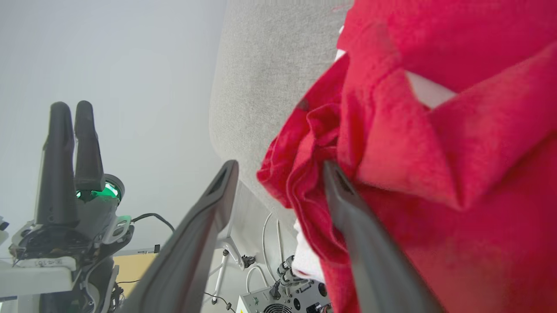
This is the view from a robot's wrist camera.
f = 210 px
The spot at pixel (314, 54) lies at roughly 7 in from the camera.
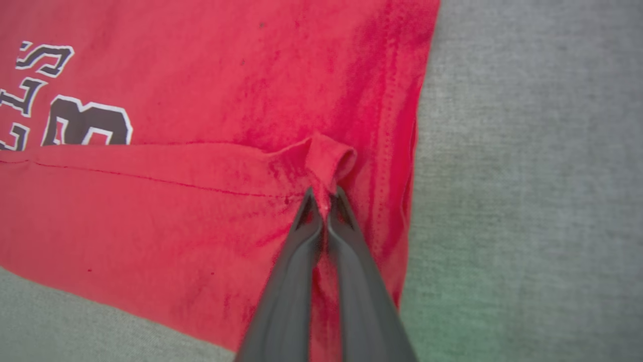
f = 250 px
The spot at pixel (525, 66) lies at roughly 4 in from the camera.
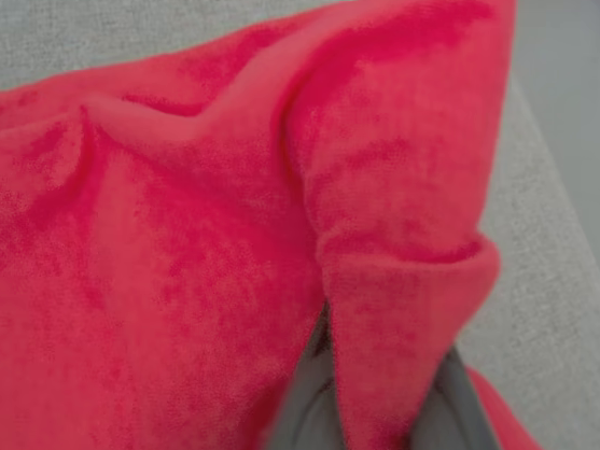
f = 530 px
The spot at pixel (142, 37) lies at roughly 8 in from the camera.
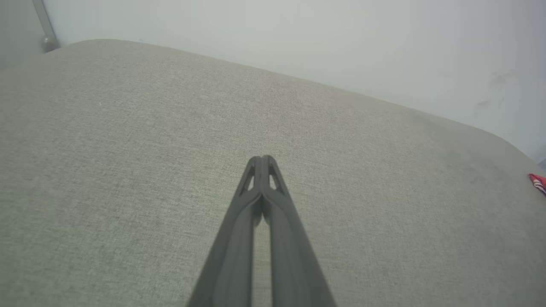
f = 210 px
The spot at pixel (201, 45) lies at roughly 25 in from the camera.
